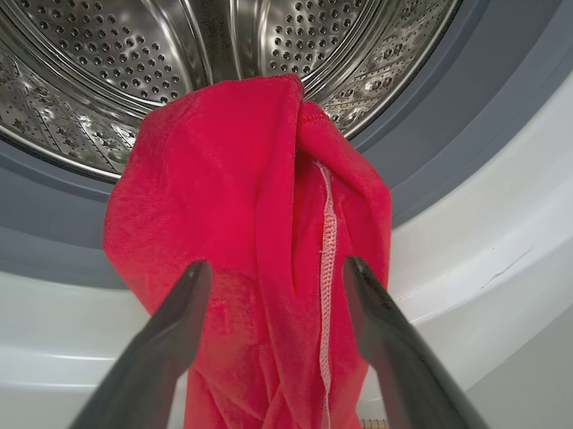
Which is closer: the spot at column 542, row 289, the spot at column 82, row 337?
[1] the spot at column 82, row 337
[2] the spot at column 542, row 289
1
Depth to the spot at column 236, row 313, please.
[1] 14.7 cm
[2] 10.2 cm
1
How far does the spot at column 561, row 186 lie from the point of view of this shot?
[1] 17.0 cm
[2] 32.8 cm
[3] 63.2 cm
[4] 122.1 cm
1
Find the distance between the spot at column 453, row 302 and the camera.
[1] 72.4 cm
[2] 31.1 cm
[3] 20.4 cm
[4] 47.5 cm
3
